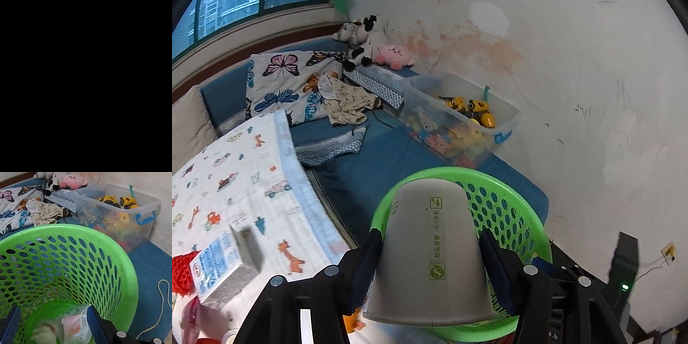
the crumpled tissue seen at (45, 334) depth: 28.9 cm
straight-line distance the crumpled tissue seen at (45, 334) to the basket seen at (43, 231): 25.4 cm
the basket seen at (43, 231) observed depth: 26.4 cm
spatial distance pixel (25, 201) to pixel (110, 220): 84.8 cm
